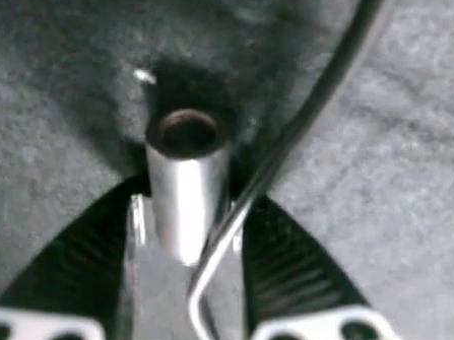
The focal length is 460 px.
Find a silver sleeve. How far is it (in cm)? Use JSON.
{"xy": [183, 168], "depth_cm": 10.2}
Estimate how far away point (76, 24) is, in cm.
11.3
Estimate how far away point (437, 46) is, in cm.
9.6
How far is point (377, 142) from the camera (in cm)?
11.3
